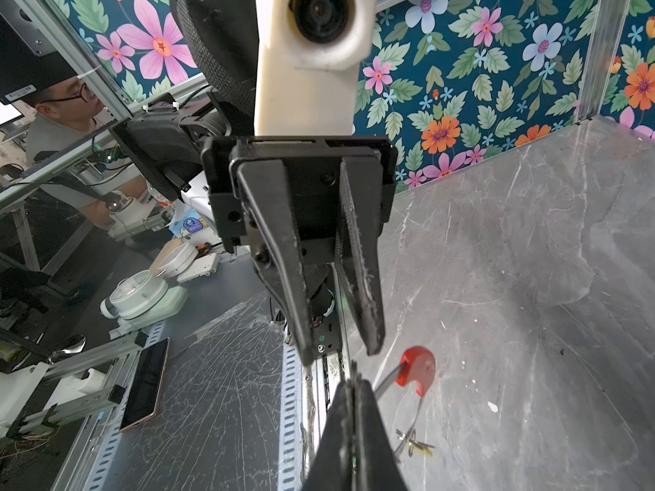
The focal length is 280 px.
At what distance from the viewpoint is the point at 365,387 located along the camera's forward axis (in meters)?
0.087

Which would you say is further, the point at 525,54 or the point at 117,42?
the point at 525,54

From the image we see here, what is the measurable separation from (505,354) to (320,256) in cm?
38.8

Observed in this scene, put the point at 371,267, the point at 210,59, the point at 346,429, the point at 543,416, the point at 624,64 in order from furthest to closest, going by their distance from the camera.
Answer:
the point at 624,64
the point at 543,416
the point at 210,59
the point at 371,267
the point at 346,429

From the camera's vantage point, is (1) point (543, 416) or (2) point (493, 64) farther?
(2) point (493, 64)

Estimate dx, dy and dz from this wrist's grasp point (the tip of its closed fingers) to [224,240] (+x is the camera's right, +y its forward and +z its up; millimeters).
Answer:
(-66, 68, 51)

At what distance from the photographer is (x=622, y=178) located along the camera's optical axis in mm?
484

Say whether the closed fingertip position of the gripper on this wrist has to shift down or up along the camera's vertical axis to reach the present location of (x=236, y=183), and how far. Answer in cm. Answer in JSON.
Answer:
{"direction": "up", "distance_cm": 7.4}

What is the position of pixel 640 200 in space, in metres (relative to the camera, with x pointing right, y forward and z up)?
(0.564, 0.443, 0.075)

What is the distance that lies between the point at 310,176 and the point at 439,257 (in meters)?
0.477

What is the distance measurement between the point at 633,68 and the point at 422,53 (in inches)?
17.96

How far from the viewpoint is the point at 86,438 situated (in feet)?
2.006

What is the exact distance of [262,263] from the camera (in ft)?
0.483

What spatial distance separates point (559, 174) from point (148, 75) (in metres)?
0.876

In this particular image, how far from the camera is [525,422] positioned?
0.335 metres

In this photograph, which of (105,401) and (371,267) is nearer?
(371,267)

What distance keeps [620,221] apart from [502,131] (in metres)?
0.363

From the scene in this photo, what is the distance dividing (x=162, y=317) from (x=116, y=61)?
52.7cm

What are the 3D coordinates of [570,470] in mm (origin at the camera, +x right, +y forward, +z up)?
(275, 294, -239)

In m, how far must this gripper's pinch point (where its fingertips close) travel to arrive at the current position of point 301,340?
0.024

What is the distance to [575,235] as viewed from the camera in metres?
0.455

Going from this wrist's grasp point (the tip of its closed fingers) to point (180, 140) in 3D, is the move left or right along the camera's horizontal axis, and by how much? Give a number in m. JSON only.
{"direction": "left", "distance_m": 0.152}

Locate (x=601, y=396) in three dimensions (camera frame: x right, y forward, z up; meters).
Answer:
(0.341, 0.318, -0.177)

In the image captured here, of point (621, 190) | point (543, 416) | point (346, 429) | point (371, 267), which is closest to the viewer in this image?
point (346, 429)

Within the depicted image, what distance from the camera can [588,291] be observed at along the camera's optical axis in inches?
15.47

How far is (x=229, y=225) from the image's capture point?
0.509ft

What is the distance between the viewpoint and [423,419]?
38.6cm
